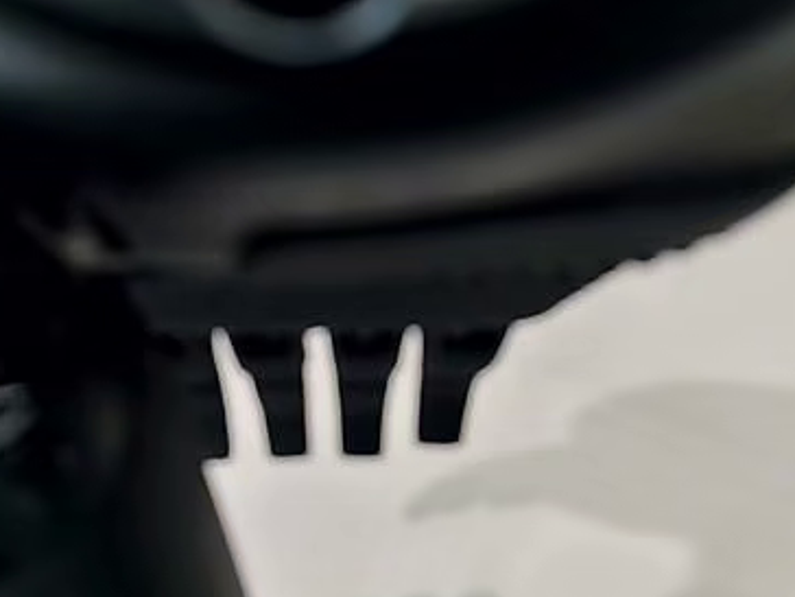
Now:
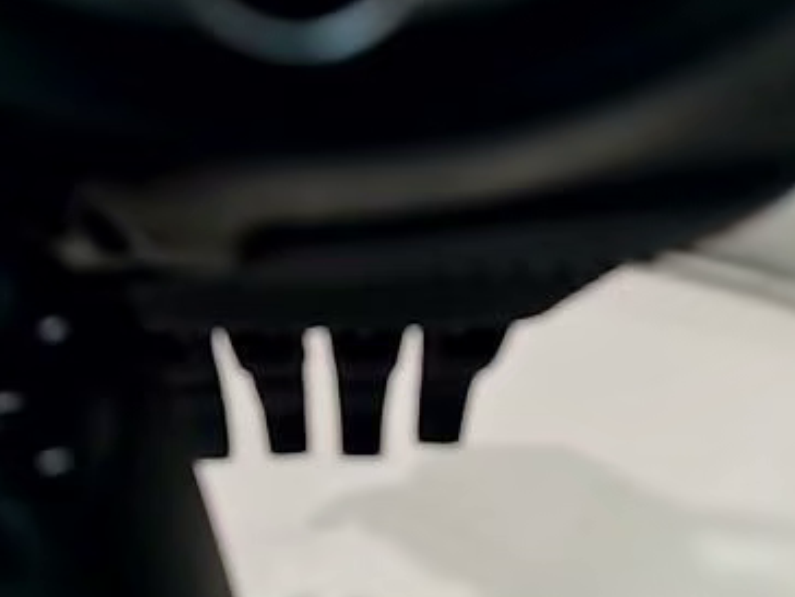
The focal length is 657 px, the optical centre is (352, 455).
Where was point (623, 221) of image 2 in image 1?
on the gripper
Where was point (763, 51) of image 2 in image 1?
on the gripper
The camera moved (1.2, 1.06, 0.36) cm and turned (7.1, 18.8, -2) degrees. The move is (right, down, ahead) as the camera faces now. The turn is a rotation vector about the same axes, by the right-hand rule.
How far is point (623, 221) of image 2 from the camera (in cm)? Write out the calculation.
Match in image 1: it moves with the camera, so can't triangulate
Depth by eye ≈ 6.1 cm
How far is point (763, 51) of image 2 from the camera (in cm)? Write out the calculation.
Match in image 1: it moves with the camera, so can't triangulate
Depth by eye ≈ 5.0 cm
